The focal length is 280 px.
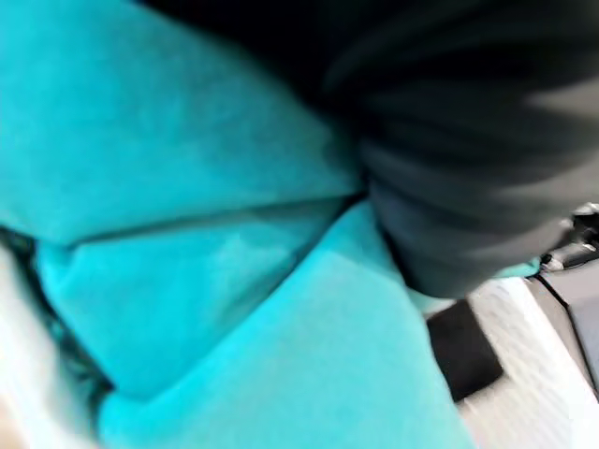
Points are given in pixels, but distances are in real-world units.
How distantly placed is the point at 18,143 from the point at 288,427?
0.276 feet

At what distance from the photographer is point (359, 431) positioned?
0.071m

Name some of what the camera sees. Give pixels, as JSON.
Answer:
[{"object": "teal cloth", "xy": [216, 310]}]

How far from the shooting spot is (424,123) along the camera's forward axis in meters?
0.062

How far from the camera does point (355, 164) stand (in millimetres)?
78

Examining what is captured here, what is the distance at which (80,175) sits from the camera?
0.201 feet

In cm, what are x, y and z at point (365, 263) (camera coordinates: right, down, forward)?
(1.6, 0.8, 7.7)

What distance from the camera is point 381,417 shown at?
7.3cm

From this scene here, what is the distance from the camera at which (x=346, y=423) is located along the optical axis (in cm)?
7.1

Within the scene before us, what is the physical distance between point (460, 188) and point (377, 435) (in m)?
0.065

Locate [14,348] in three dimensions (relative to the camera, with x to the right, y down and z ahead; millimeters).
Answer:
(-67, 26, 64)

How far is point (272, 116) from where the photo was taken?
0.069 meters

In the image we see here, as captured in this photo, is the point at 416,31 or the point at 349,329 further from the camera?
the point at 349,329

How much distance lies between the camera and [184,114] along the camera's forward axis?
0.208 feet
